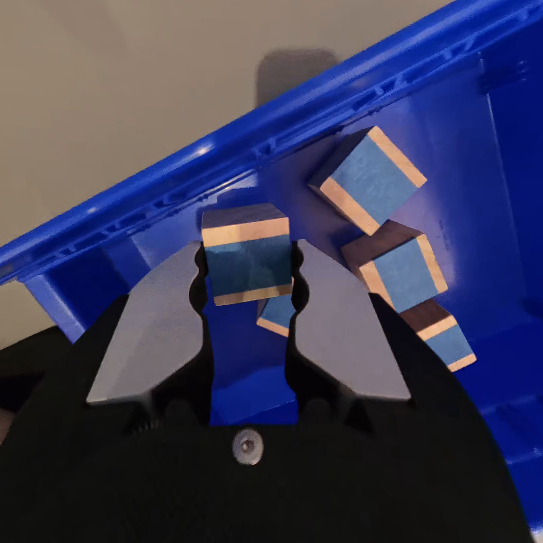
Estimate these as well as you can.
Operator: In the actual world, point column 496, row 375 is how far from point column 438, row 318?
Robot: 68 millimetres.
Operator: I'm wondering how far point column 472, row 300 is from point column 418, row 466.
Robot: 195 millimetres.
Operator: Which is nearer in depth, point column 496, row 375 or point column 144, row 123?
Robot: Point column 144, row 123.
